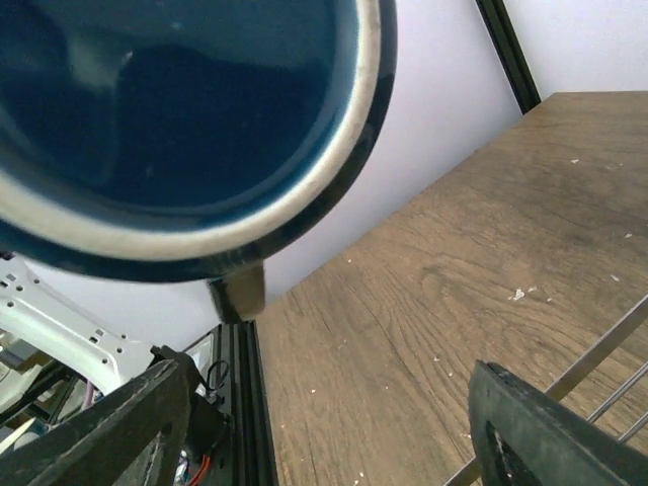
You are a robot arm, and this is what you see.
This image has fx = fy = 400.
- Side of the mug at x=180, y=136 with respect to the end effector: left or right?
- Relative to the end effector, the mug at x=180, y=136 falls on the left.
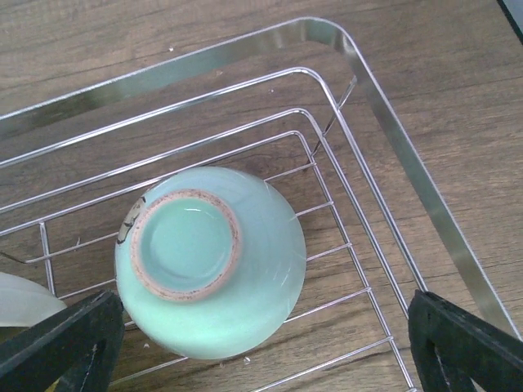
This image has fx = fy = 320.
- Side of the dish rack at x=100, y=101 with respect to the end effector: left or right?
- Relative to the end effector, the dish rack at x=100, y=101 falls on the left.
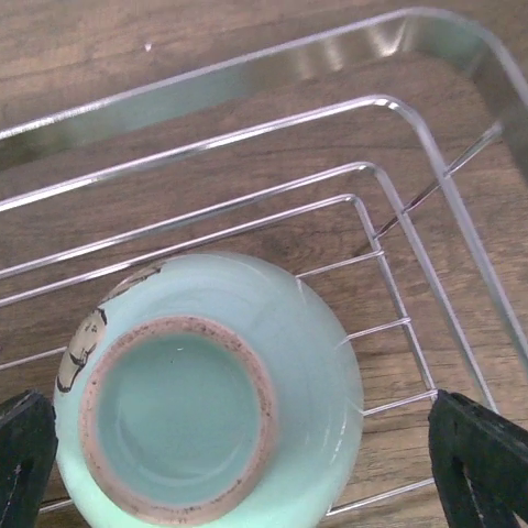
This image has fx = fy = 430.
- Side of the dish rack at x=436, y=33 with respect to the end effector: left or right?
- Relative to the end effector, the dish rack at x=436, y=33 falls on the right.
